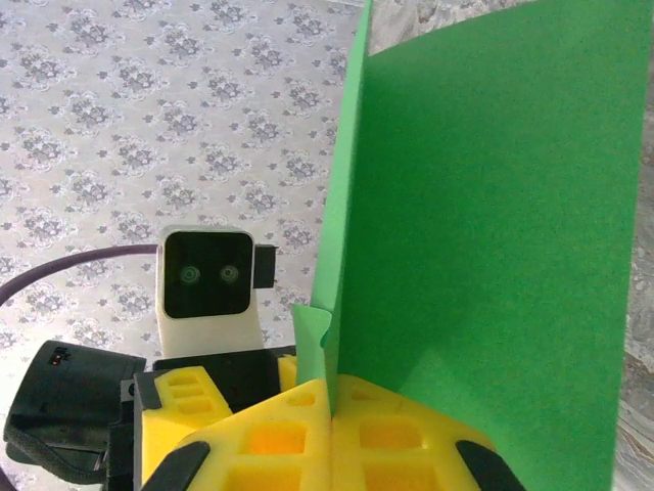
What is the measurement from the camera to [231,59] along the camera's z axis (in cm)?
62.5

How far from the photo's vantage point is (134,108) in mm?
604

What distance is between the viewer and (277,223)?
661mm

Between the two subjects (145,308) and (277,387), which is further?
(145,308)

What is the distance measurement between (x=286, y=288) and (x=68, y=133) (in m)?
0.406

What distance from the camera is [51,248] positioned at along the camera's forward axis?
0.597 m

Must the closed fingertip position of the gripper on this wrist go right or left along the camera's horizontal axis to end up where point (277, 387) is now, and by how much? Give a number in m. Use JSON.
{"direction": "left", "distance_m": 0.024}

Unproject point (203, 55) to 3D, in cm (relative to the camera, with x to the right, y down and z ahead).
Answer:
(-19.4, -29.6, 61.7)

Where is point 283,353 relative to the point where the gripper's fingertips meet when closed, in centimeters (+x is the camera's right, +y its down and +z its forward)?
(-2.2, 1.5, 9.4)

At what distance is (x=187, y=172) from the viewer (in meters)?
0.627

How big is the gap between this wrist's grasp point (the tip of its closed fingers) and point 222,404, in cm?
5.9

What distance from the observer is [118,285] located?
618 mm

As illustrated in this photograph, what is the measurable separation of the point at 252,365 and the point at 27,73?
0.629m

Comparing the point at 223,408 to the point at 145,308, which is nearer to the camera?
the point at 223,408

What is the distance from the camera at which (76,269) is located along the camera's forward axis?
0.602 m

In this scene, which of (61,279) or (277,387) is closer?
(277,387)

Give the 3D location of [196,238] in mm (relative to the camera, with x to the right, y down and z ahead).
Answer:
(-61, -3, 185)

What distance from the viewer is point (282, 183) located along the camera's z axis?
0.657 meters

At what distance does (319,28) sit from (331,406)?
2.260ft

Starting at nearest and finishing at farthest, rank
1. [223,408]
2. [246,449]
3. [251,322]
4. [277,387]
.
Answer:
[246,449]
[223,408]
[277,387]
[251,322]

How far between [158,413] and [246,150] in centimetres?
56.3

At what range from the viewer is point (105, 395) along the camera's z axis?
0.725 ft

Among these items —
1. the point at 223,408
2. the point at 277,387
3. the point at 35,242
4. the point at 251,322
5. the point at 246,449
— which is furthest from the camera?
the point at 35,242

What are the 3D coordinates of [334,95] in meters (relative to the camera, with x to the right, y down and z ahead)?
(0.010, -0.249, 0.659)

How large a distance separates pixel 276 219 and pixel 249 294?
0.466 meters

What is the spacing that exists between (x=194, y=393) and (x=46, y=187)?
59.7 centimetres

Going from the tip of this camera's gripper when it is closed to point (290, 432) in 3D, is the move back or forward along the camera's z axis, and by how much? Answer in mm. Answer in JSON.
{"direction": "back", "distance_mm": 22}
